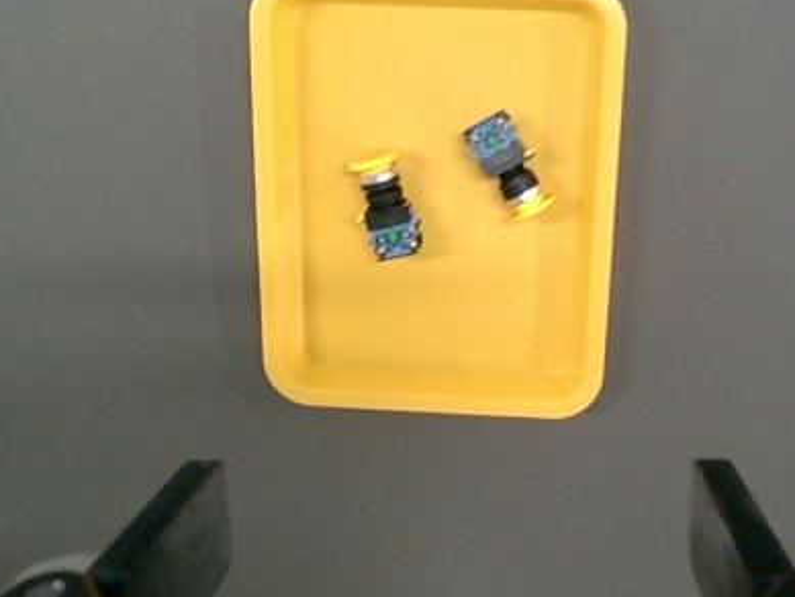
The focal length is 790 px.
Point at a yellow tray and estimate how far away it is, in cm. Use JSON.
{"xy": [370, 62], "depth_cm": 59.1}
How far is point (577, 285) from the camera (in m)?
0.62
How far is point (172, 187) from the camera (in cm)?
62.3
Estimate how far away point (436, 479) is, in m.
0.67
